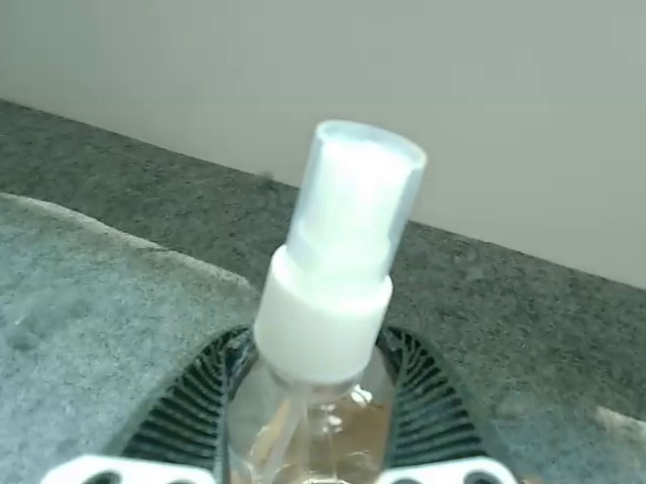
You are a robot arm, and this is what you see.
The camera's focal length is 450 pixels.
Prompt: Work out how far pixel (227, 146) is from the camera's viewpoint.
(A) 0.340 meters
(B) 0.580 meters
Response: (A)

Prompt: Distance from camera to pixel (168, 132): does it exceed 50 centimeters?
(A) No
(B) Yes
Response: (A)

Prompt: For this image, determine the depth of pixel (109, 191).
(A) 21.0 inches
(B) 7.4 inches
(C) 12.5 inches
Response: (C)

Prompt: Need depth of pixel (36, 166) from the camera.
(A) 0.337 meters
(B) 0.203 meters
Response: (A)

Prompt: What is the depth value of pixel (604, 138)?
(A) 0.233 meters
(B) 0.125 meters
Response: (A)

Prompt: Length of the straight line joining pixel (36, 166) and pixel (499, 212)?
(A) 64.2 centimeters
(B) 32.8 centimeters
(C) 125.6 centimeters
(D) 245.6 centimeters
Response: (B)

